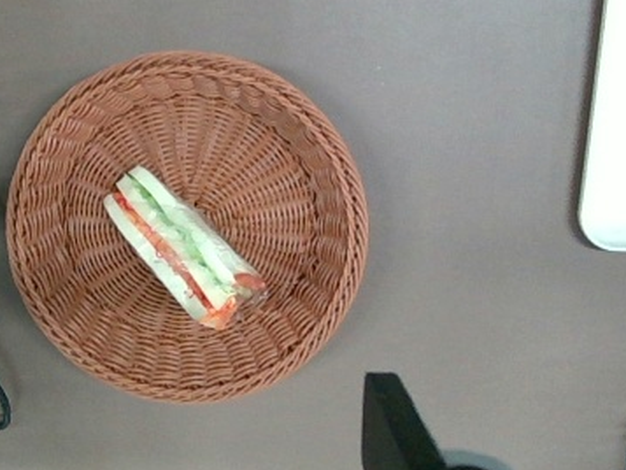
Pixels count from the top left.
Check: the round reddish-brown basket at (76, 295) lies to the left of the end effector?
yep
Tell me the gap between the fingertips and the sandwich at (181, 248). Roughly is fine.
14 in
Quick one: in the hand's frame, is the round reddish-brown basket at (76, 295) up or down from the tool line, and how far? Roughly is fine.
down 5 in
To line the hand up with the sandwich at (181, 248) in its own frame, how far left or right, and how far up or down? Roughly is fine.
left 1 in, down 3 in
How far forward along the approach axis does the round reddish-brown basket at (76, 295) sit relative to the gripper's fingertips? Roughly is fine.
16 in
